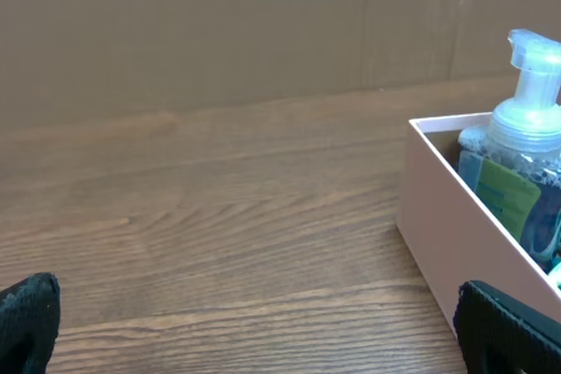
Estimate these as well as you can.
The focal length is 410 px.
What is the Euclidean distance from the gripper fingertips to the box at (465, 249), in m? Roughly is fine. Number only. 0.19
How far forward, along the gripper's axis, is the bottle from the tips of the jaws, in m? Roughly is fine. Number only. 0.15
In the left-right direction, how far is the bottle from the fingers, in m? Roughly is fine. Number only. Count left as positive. -0.17
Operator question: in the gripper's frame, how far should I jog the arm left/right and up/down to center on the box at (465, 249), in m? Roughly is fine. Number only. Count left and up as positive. -0.12, -0.08
